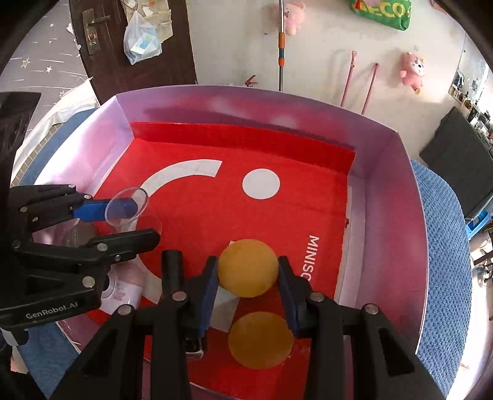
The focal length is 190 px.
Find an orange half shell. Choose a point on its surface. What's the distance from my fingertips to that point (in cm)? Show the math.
Where the fingertips would meet: pixel (248, 265), depth ≈ 12.9 cm
Orange half shell: pixel (248, 268), depth ≈ 11.0 cm
Ahead = object depth - fingertip depth = 11.0 - 12.9 = -1.9 cm
Right of the fingertips ≈ 0.0 cm
Down from the fingertips ≈ -0.4 cm
Straight-line distance = sqrt(ahead^2 + right^2 + down^2) = sqrt((-1.9)^2 + 0.0^2 + (-0.4)^2) = 1.9 cm
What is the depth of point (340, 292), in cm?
11.5
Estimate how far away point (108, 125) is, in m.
0.18
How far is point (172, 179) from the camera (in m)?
0.17
